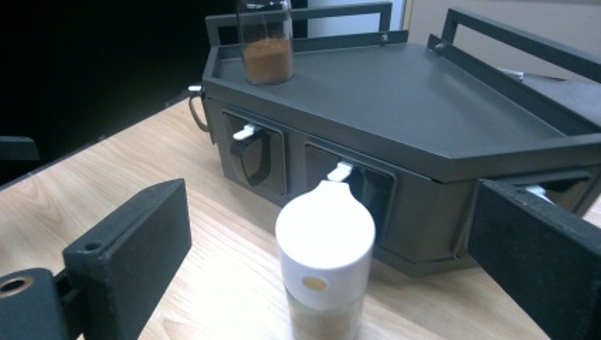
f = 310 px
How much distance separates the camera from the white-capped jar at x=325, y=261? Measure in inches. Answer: 7 inches
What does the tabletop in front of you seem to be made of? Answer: It seems to be made of light-coloured wood or a wood-look laminate.
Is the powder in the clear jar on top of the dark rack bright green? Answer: No, it's brown.
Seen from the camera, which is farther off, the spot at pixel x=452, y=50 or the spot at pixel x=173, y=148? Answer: the spot at pixel x=173, y=148
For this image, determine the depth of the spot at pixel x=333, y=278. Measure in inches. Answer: 7 inches
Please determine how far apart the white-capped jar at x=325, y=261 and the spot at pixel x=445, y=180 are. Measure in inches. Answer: 4 inches
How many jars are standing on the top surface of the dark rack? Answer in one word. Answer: One
